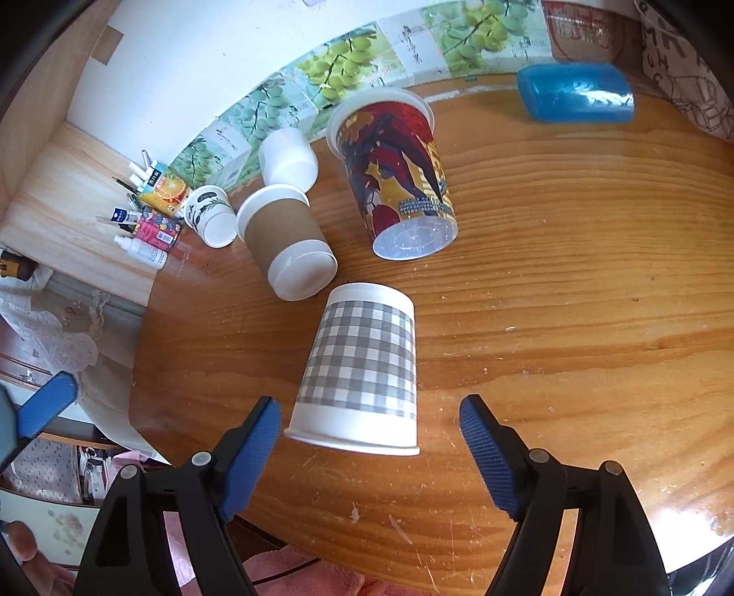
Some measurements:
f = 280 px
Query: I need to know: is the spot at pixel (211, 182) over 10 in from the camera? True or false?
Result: True
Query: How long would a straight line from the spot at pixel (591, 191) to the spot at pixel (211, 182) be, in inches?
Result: 24.8 in
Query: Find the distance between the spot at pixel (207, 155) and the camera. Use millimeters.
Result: 429 mm
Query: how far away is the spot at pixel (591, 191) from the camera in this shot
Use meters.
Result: 0.146 m
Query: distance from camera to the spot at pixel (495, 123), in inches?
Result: 7.8 in
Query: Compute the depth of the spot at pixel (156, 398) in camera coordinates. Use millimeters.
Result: 343 mm
